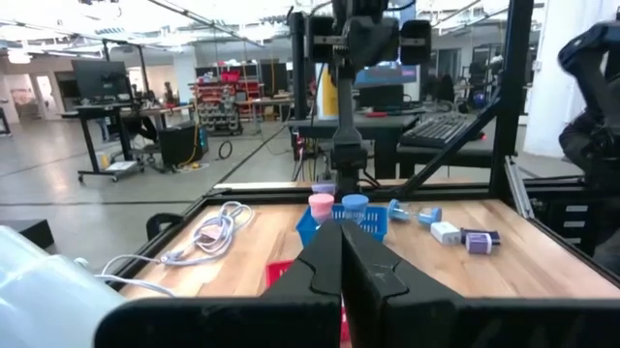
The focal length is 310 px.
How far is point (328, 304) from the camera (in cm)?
3.6
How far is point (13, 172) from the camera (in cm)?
428.7
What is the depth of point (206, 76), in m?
4.87
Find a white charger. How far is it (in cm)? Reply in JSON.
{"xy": [447, 233], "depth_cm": 55.5}
